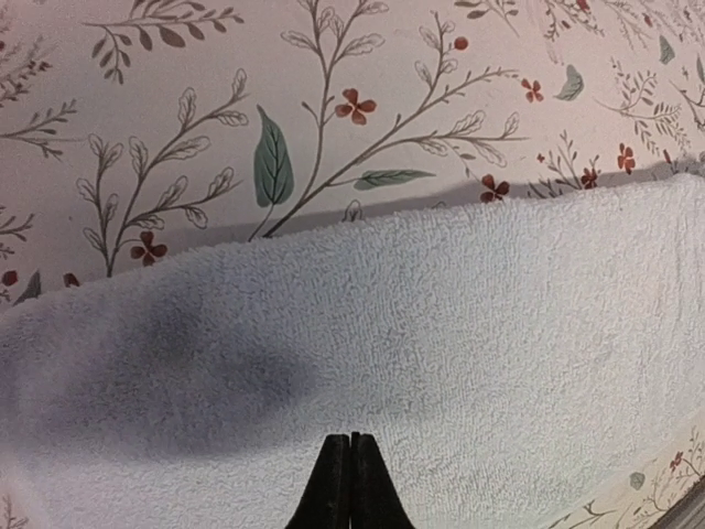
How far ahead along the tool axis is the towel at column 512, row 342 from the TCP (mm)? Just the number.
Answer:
45
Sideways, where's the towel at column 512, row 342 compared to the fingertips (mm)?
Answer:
right by 63
